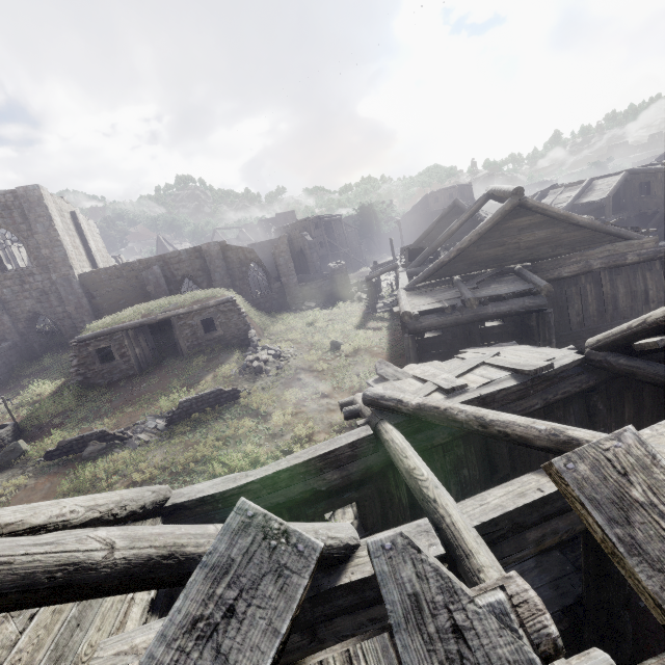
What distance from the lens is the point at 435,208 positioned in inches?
2242

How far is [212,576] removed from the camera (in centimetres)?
116

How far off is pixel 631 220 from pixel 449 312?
955 inches

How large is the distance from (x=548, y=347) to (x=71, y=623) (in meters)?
9.65

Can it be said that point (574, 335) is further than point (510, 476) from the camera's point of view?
Yes

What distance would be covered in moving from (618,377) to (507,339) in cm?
650

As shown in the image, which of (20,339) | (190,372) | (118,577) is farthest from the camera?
(20,339)

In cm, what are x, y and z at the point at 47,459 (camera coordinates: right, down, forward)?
(-1136, 507, 1324)

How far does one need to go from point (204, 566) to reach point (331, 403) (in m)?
12.7

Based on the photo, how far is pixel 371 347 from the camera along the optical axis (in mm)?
17109

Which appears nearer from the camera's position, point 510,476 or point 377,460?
point 377,460

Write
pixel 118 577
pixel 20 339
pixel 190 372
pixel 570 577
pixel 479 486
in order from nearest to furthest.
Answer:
pixel 118 577 < pixel 570 577 < pixel 479 486 < pixel 190 372 < pixel 20 339

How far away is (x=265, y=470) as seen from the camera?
623cm

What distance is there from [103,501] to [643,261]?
16.8m

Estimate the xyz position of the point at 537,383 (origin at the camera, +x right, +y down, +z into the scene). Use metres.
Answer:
(4.17, 1.04, 6.75)

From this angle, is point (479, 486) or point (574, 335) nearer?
point (479, 486)

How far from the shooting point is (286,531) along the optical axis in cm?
125

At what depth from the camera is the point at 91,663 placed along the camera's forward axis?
3.61 m

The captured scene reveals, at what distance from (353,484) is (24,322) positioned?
1086 inches

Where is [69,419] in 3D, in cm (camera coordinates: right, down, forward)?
(-1238, 408, 1562)

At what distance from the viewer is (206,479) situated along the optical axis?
433 inches

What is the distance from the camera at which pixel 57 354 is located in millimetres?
23359

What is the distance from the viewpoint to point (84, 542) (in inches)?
91.4
